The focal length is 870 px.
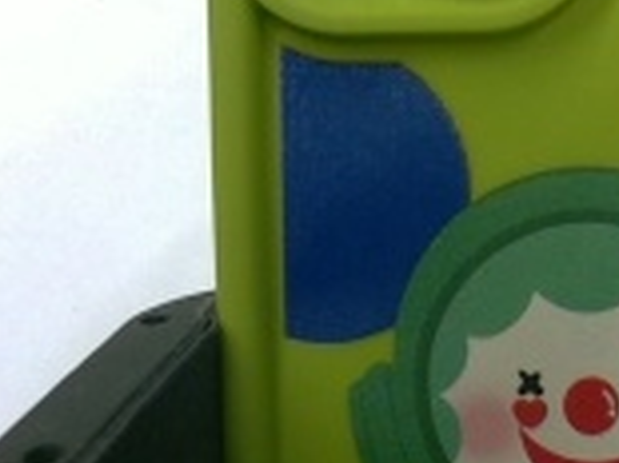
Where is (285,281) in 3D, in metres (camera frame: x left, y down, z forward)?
(0.002, 0.005, 0.084)

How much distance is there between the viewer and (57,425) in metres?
0.07

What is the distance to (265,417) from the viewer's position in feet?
0.28

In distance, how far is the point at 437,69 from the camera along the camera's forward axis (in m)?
0.08

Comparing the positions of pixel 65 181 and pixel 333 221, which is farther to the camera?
pixel 65 181

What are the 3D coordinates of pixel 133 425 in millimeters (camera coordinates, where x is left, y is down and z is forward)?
(13, 15, 72)

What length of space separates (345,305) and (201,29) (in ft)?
0.73

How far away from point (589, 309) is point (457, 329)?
12 millimetres

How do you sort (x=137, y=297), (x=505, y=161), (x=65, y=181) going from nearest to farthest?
(x=505, y=161), (x=137, y=297), (x=65, y=181)

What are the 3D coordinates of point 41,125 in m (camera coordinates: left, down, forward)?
(0.076, -0.031, 0.281)

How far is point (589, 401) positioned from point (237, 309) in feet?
0.11

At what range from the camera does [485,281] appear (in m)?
0.08

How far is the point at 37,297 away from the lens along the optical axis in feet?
0.78

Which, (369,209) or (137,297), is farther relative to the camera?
(137,297)

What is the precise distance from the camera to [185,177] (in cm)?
25.0

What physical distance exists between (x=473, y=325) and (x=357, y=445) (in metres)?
0.02

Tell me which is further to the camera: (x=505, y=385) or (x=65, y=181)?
(x=65, y=181)

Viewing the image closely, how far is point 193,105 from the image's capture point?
10.57 inches

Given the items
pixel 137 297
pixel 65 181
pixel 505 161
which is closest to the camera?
pixel 505 161

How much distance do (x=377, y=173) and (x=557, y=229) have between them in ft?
0.06

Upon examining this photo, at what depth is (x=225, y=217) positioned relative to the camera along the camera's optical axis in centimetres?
8.4

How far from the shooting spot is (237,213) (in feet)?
0.27

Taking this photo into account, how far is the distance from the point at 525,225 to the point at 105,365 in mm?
39
